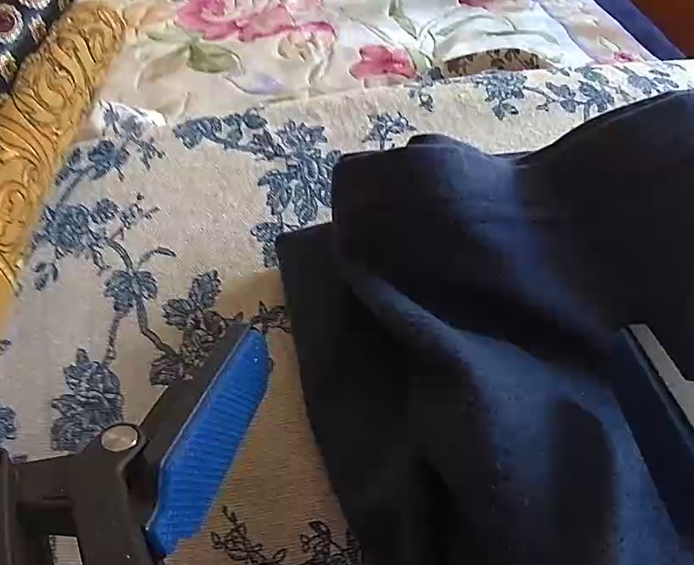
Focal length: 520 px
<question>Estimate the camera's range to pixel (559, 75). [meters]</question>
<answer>roughly 0.221 meters</answer>
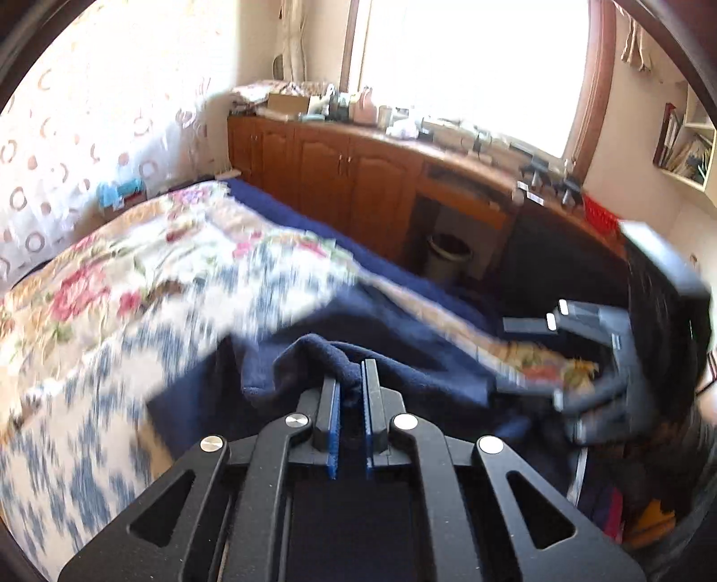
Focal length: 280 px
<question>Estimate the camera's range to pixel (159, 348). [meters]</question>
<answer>roughly 0.214 meters</answer>
